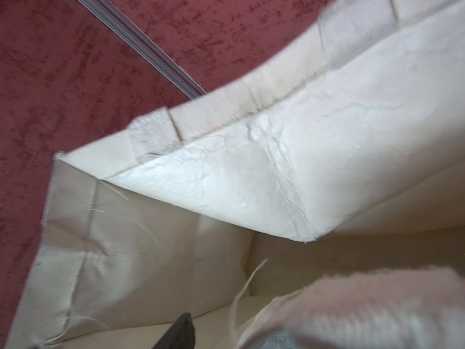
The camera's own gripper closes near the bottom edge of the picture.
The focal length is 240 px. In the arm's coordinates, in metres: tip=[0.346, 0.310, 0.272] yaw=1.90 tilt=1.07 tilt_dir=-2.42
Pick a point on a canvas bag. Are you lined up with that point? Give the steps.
Canvas bag: pixel (300, 162)
Where the gripper would land if lowered straight down: (272, 329)
Offset right in the picture ≈ -0.006 m (measured parallel to the ground, though from here the point appears right of the landing spot)
Offset up in the picture ≈ 0.107 m
Picture right, in the arm's axes = (cos(yaw), sin(yaw)) = (cos(1.90), sin(1.90)) = (-0.323, 0.946)
Picture up, in the arm's axes = (-sin(yaw), cos(yaw)) = (-0.946, -0.323)
Move = offset right · picture right + offset up · picture up = -0.006 · (-0.323, 0.946) + 0.107 · (-0.946, -0.323) = (-0.099, -0.040) m
New position = tip + move = (0.346, 0.310) + (-0.099, -0.040) = (0.247, 0.270) m
Length of the move = √((-0.099)² + (-0.040)²) = 0.107 m
Lined up (within 0.02 m)? 0.107 ≥ 0.02, so no
